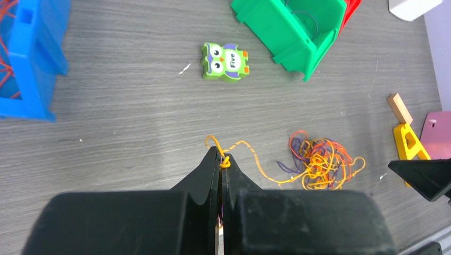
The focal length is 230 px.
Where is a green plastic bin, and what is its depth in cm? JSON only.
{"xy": [295, 25], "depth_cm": 31.6}
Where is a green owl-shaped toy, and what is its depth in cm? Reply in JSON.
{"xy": [224, 60], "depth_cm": 33.1}
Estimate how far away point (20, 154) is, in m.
0.240
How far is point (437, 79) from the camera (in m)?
0.603
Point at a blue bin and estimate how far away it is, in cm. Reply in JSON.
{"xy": [32, 33], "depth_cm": 16.5}
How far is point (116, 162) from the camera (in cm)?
27.6
